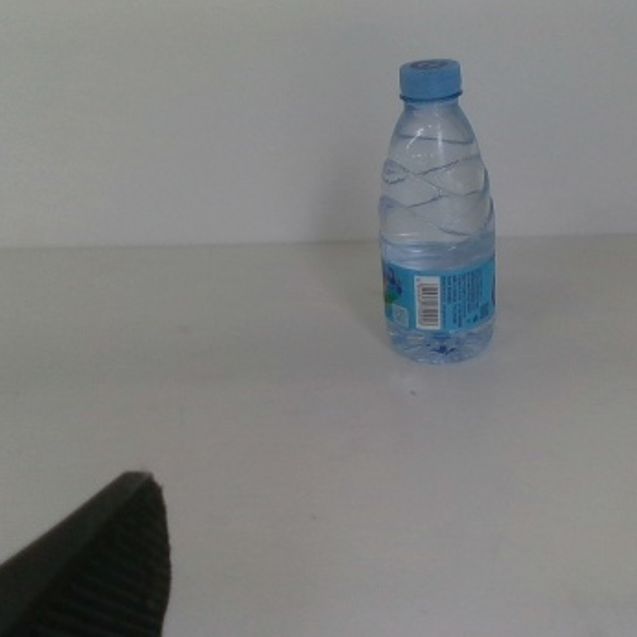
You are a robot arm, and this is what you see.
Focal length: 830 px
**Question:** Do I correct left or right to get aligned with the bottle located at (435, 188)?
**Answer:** right

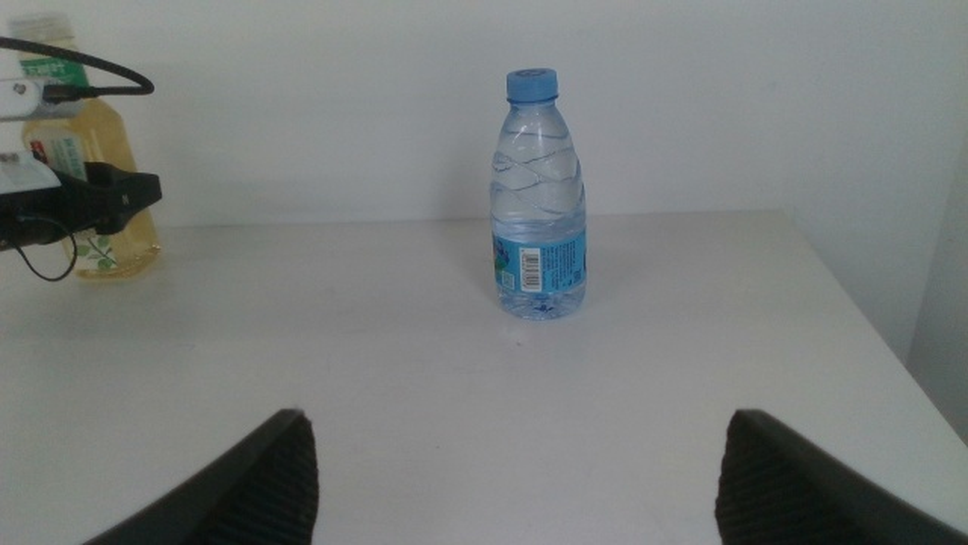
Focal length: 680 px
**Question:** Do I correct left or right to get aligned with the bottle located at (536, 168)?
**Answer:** right

